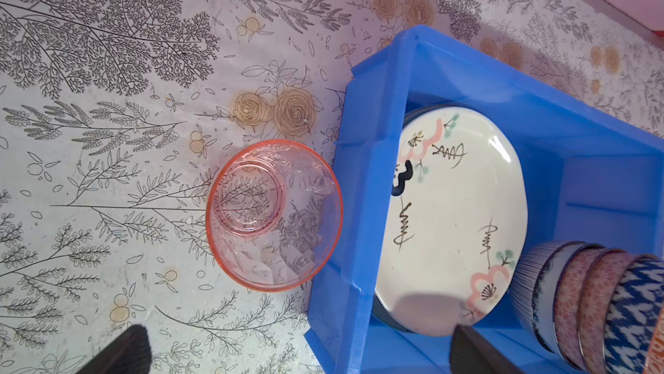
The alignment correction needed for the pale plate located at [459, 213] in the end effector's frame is 16 cm to the right and 9 cm down.
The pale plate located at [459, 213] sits 27 cm from the gripper's fingertips.
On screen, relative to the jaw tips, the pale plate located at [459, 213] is higher.
